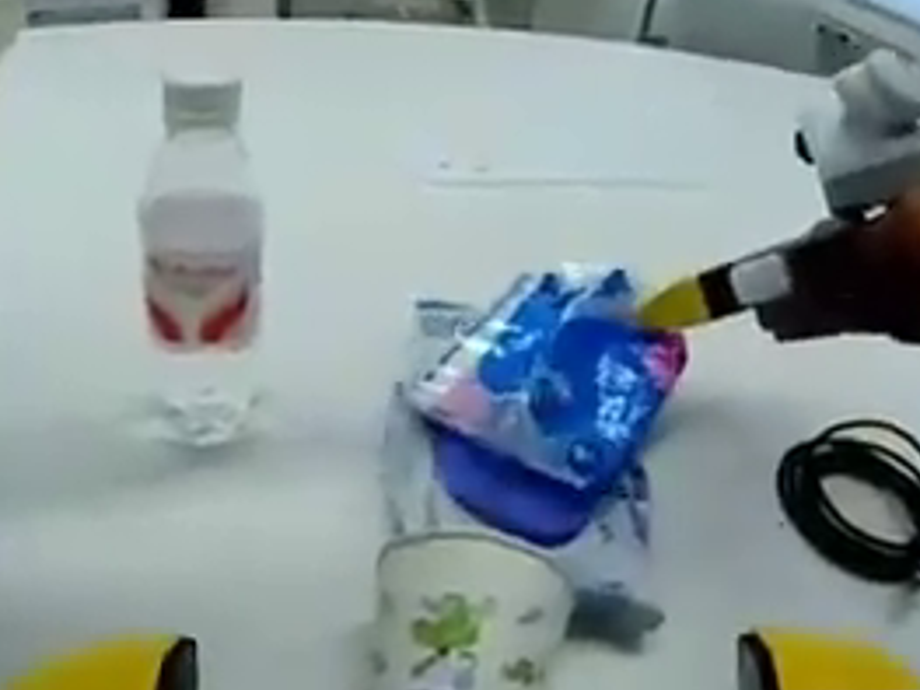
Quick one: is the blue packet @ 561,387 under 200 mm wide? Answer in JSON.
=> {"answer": true}
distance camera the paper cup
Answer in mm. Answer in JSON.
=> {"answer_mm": 225}
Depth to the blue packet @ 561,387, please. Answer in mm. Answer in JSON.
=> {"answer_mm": 359}
